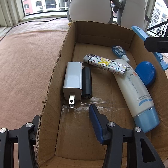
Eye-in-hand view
### For my depth test, please say which of the patterned lighter at (106, 65) and the white wall charger at (72, 80) is the farther object.
The patterned lighter

### Now determine: the round blue lid at (145, 73) or the spot at pixel (60, 4), which is farther from the camera?
The spot at pixel (60, 4)

### The spot at pixel (46, 143) or the black cylinder at (86, 85): which one is nearer the camera?
The spot at pixel (46, 143)

### quick check: the spot at pixel (109, 112) or the spot at pixel (29, 44) closer to cam?
The spot at pixel (109, 112)

### Which has the larger distance to the camera, the spot at pixel (10, 62) or the spot at pixel (132, 110)?
The spot at pixel (10, 62)

### Calculate the distance from the white wall charger at (72, 80) to the round blue lid at (145, 73).
~5.4 inches

### Give me the range from the camera to the spot at pixel (3, 91).
~5.2 inches

